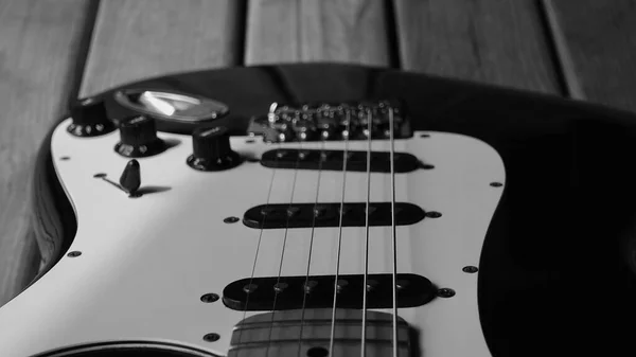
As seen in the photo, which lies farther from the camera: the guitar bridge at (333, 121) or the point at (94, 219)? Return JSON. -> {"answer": "guitar bridge at (333, 121)"}
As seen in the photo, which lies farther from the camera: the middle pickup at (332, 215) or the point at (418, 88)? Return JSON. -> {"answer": "point at (418, 88)"}
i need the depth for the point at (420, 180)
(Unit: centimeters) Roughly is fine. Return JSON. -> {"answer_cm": 55}
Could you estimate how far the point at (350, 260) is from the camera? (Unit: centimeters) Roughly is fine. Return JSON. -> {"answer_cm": 48}
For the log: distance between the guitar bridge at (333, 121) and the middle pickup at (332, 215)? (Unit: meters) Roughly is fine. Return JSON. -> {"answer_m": 0.10}
